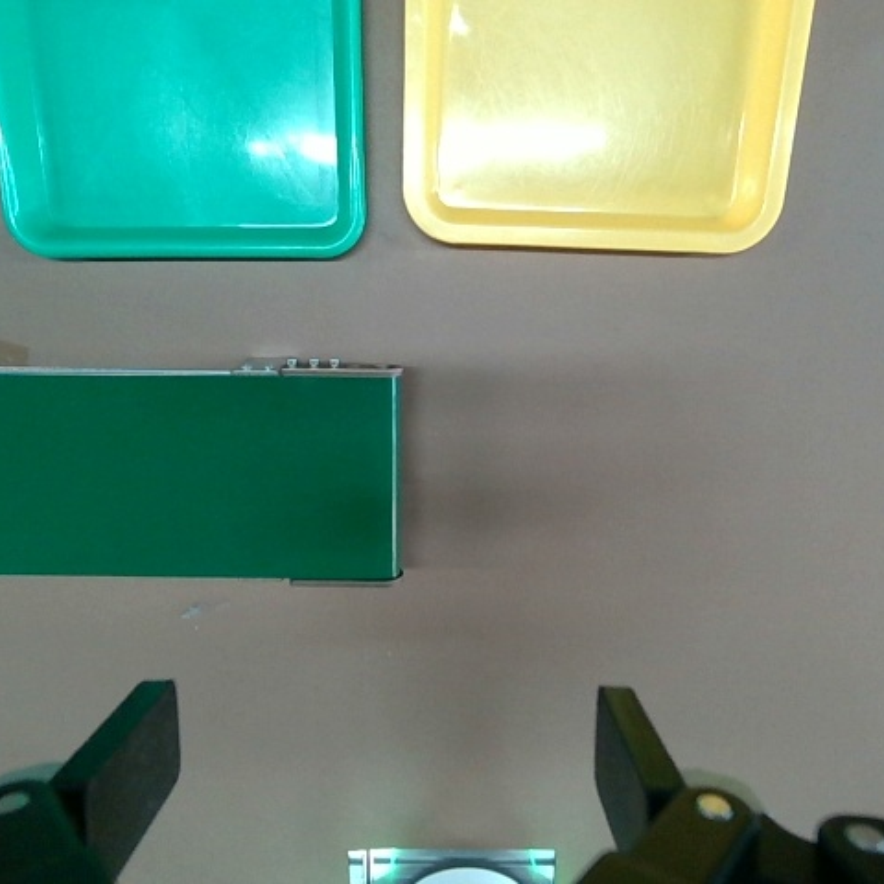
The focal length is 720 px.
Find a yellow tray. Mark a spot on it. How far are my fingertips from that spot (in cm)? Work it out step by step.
Where the fingertips would meet: pixel (394, 704), depth ~ 16.4 cm
Yellow tray: pixel (590, 124), depth ~ 50.2 cm
Forward = object depth - fingertip depth = 50.2 - 16.4 = 33.8 cm
Right of the fingertips ~ 11.6 cm
Down from the fingertips ~ -28.7 cm
Total distance = sqrt(forward**2 + right**2 + down**2) = sqrt(33.8**2 + 11.6**2 + (-28.7)**2) = 45.8 cm
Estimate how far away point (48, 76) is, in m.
0.492
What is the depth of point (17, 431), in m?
0.488
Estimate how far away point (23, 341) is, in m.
0.544
